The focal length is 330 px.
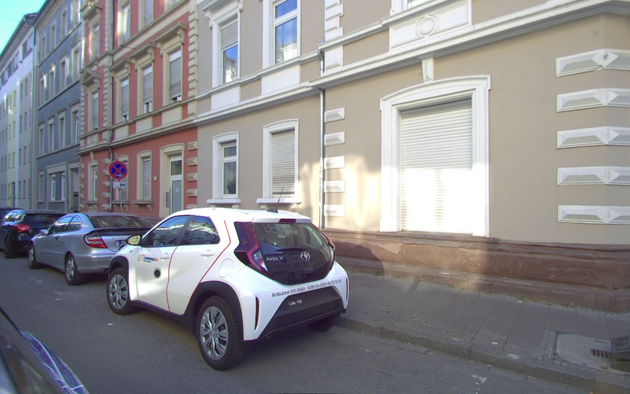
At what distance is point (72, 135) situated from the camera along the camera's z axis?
1967 centimetres

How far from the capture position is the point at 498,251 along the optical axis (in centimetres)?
527

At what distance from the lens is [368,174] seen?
22.6ft

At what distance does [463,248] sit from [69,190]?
22.3 m

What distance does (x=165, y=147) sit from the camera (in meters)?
12.6

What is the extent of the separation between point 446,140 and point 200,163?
805 cm

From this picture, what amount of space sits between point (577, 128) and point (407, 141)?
2.71 meters

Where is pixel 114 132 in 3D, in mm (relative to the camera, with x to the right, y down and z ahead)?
(-9411, -2948, 15772)

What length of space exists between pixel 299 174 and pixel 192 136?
523 centimetres

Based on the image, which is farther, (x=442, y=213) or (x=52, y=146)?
(x=52, y=146)

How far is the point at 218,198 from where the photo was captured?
1063cm

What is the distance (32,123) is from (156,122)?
1952 centimetres

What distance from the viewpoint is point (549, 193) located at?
16.2 ft

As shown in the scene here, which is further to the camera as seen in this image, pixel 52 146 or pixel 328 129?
pixel 52 146

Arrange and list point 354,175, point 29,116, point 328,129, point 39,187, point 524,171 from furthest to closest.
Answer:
point 29,116 > point 39,187 > point 328,129 > point 354,175 > point 524,171

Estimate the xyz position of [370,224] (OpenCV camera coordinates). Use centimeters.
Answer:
(126, 57, 683)

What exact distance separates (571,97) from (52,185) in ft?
93.8

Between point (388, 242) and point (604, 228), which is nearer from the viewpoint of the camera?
point (604, 228)

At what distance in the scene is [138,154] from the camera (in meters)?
14.1

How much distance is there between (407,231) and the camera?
6602 mm

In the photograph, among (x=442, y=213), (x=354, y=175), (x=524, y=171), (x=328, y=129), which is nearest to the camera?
(x=524, y=171)

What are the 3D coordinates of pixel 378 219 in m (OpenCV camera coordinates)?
(1.40, 0.48, 6.72)

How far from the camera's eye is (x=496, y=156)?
5.42 meters
